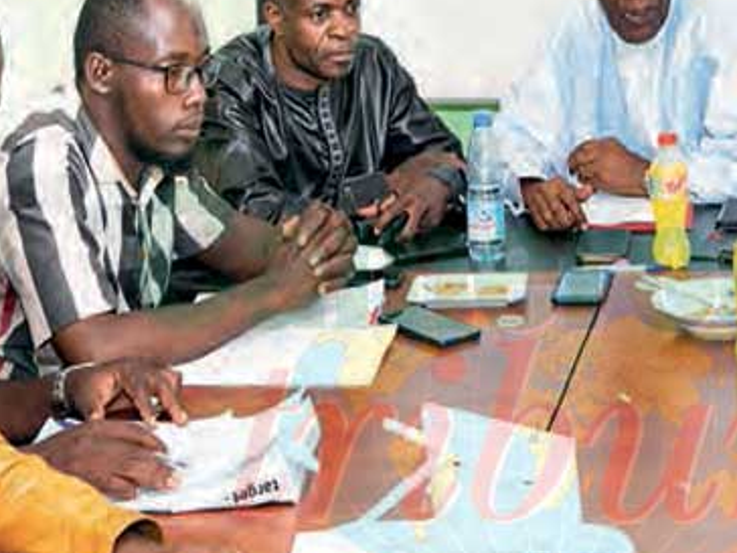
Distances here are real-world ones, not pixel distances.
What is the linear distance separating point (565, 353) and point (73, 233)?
0.81 meters

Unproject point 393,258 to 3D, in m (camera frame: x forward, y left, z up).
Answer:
(3.86, -0.05, 0.04)

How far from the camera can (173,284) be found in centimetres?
379

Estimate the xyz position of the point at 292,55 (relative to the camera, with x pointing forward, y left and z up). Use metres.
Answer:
(4.52, 0.17, 0.50)

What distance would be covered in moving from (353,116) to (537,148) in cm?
45

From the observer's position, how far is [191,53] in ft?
11.1

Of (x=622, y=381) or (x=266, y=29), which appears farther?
(x=266, y=29)

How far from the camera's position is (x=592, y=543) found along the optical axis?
2.08 m

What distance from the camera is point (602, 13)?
4947 mm

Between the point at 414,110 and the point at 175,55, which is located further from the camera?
the point at 414,110

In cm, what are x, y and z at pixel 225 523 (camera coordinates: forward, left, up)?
(246, 17, -30)

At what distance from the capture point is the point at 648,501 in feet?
8.17

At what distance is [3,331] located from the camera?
132 inches

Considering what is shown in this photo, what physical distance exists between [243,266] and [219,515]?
4.55 feet

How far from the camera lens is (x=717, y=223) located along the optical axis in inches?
157

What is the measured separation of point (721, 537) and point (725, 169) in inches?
83.3

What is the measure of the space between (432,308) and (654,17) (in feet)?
5.23

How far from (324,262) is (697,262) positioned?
72 cm

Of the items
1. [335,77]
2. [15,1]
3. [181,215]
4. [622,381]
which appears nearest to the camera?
[622,381]

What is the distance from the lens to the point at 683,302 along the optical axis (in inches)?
129

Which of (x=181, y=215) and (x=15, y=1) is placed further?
(x=15, y=1)

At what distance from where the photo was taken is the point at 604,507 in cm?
248

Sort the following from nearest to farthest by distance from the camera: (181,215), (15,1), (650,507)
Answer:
(650,507), (181,215), (15,1)
